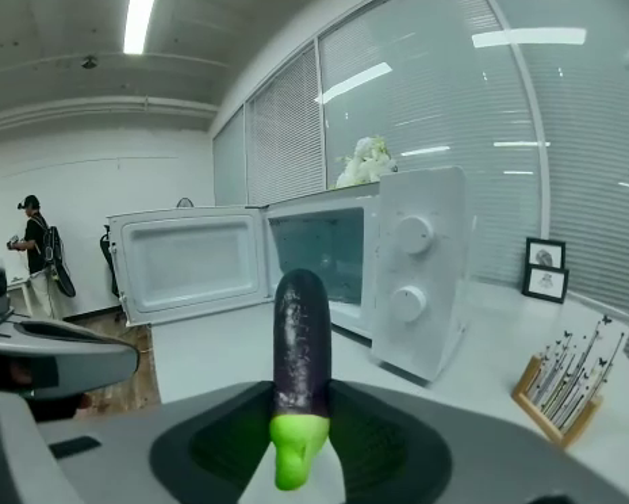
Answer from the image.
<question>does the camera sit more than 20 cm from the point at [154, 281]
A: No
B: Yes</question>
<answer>B: Yes</answer>
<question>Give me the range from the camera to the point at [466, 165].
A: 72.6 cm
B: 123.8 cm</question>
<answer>A: 72.6 cm</answer>
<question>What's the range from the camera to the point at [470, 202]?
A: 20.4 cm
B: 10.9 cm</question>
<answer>A: 20.4 cm</answer>
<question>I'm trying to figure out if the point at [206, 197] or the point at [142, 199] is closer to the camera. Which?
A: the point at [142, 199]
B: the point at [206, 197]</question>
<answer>A: the point at [142, 199]</answer>
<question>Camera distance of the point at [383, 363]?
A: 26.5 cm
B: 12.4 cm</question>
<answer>A: 26.5 cm</answer>
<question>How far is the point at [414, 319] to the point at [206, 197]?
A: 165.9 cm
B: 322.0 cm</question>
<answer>B: 322.0 cm</answer>
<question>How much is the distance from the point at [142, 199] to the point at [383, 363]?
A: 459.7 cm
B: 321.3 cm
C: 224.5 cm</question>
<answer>B: 321.3 cm</answer>
